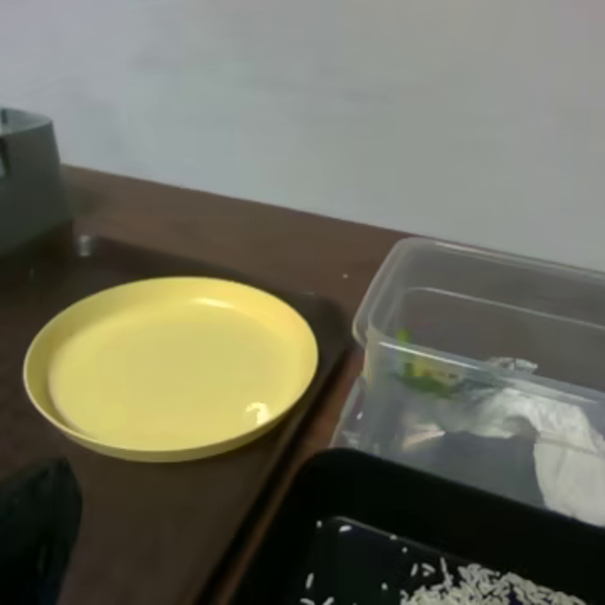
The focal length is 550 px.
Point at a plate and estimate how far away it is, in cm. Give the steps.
Pixel: (170, 363)
Endpoints: (24, 369), (315, 369)
Span in the image = 315 − 24 = 291 px
Actual span ≈ 18.3 cm
Depth = focal length × actual span ÷ span in the image = 550 × 18.3 ÷ 291 = 34.6 cm
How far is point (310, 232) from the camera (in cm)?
59.3
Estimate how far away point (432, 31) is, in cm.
51.7
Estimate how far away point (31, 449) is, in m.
0.305
